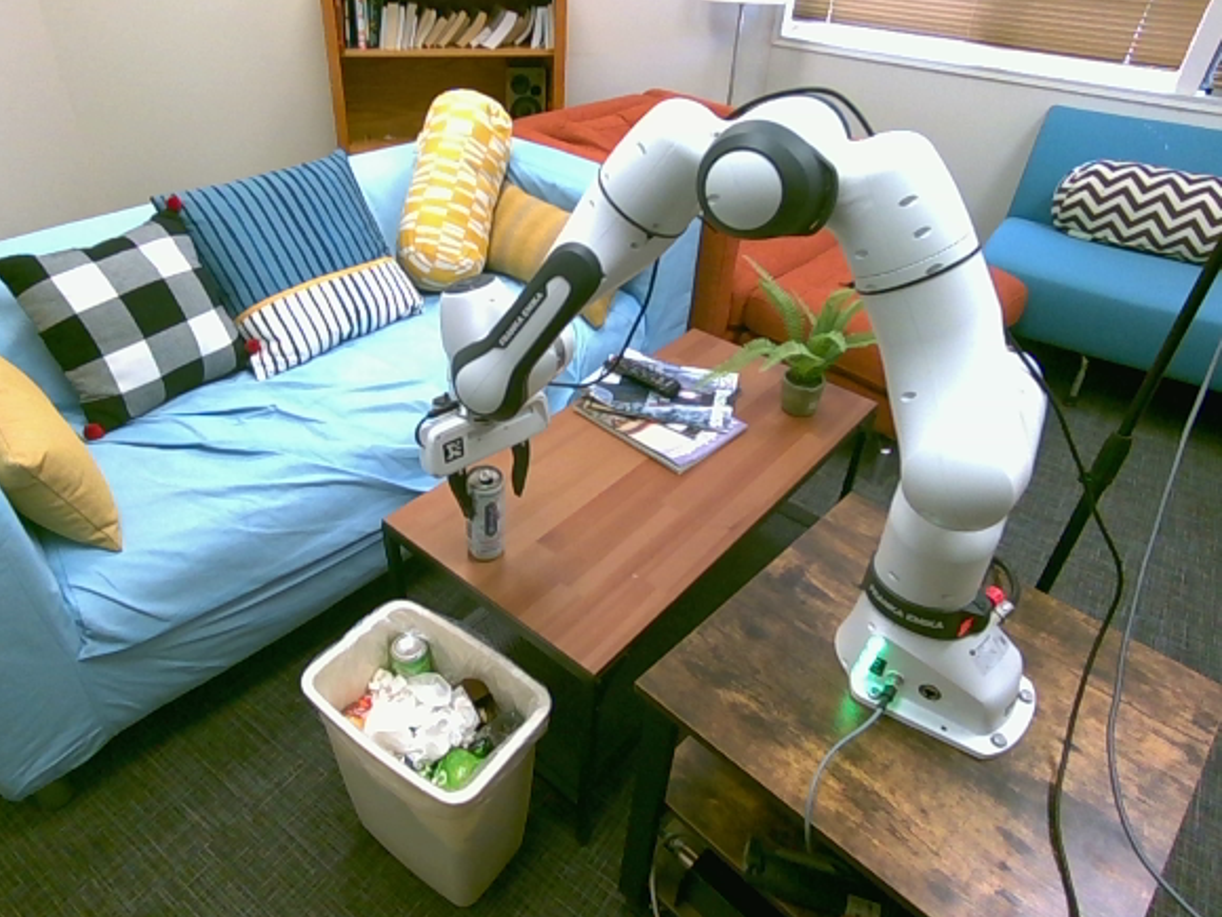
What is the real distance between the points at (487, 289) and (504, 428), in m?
0.22
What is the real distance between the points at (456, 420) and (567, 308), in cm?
29.4
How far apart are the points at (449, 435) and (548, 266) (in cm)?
32.5
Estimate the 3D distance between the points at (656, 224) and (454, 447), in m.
0.44
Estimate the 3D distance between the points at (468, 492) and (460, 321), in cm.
26.3
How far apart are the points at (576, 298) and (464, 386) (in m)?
0.18
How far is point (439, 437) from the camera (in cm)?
111.0
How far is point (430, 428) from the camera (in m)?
1.11
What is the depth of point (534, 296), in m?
0.90
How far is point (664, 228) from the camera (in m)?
0.85
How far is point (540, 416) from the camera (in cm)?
120.6
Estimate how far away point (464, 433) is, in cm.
113.7
